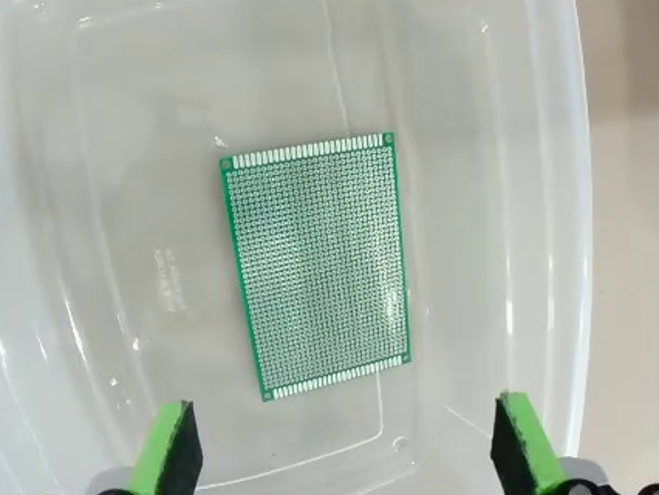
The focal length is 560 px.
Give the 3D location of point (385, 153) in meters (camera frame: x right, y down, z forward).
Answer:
(0.026, -0.043, 0.251)

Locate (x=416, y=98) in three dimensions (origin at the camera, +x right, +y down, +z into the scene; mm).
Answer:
(40, -69, 251)

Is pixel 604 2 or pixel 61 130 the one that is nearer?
pixel 61 130

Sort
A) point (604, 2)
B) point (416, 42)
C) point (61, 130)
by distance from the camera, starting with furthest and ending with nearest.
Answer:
1. point (604, 2)
2. point (416, 42)
3. point (61, 130)

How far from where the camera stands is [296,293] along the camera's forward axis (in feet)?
0.84

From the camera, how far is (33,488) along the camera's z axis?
0.24m

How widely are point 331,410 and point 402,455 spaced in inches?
2.28

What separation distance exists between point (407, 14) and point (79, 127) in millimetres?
152

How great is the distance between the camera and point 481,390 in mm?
308

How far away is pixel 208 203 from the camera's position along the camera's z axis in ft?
0.77

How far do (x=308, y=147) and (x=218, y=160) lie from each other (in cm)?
3.9

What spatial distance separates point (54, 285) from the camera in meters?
0.22

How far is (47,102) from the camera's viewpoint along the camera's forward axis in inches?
8.07

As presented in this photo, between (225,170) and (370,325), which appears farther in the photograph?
(370,325)

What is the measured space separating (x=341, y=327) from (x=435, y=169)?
0.09 metres

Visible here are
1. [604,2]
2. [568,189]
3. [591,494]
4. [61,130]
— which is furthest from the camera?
[604,2]

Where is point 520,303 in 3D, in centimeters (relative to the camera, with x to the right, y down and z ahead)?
(10.7, 3.2, 30.0)

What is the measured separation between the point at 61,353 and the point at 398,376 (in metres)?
0.17

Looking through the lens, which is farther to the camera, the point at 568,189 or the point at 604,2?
the point at 604,2

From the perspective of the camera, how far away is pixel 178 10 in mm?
210

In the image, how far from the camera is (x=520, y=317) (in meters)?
0.30

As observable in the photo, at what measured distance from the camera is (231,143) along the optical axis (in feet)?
0.76

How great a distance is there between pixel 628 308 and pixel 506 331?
0.337 feet
